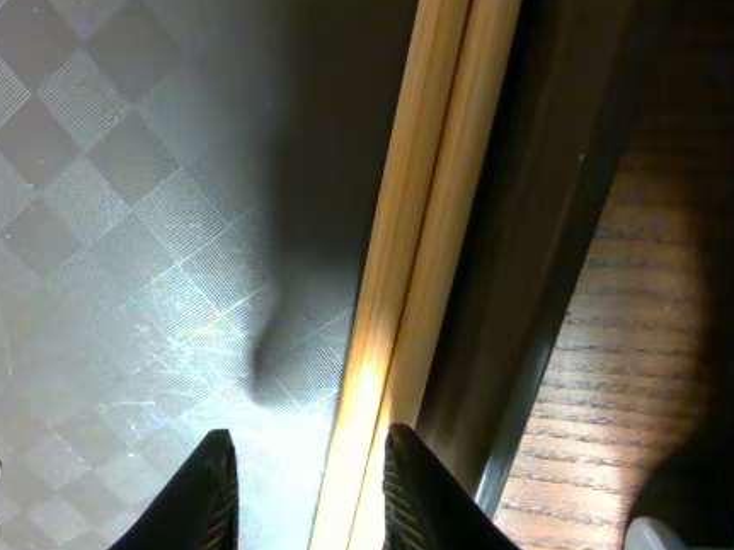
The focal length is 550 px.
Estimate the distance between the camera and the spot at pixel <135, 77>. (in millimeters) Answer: 86
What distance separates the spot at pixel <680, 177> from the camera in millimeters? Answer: 90
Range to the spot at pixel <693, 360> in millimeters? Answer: 102
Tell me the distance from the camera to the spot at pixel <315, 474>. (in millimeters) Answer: 114
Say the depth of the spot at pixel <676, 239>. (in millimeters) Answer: 94
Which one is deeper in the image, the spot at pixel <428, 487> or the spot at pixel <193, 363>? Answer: spot at pixel <193, 363>
